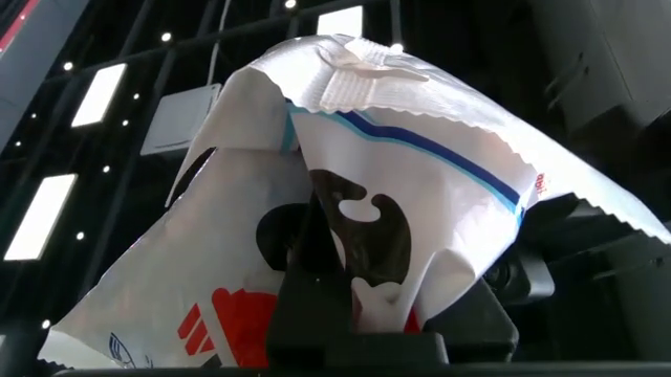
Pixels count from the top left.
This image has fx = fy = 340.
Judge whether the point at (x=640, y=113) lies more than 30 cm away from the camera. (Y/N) N
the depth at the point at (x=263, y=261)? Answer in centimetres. 11.0 cm
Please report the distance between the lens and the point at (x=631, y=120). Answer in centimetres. 17.8 cm
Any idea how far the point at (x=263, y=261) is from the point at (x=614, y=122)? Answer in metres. 0.198 m
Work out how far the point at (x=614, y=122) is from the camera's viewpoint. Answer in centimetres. 18.4 cm
